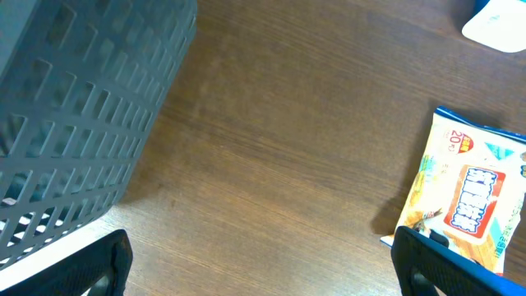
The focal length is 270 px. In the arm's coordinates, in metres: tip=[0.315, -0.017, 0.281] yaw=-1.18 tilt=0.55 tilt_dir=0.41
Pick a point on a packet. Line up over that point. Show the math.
Packet: at (463, 206)
Where the gripper would land: (264, 190)
Gap right in the picture ≈ 0.270 m
Gap up in the picture ≈ -0.017 m
Picture right, in the arm's axes = (cos(yaw), sin(yaw)) = (cos(-1.18), sin(-1.18)) = (0.381, -0.925)
Picture up, in the arm's axes = (-sin(yaw), cos(yaw)) = (0.925, 0.381)
Move = gap right × picture right + gap up × picture up = 0.270 × (0.381, -0.925) + (-0.017) × (0.925, 0.381) = (0.087, -0.256) m
Goal = tip + move = (0.315, -0.017) + (0.087, -0.256) = (0.402, -0.273) m
Length of the move = √(0.087² + (-0.256)²) = 0.270 m
Already lined up (within 0.02 m)? 0.270 ≥ 0.02, so no
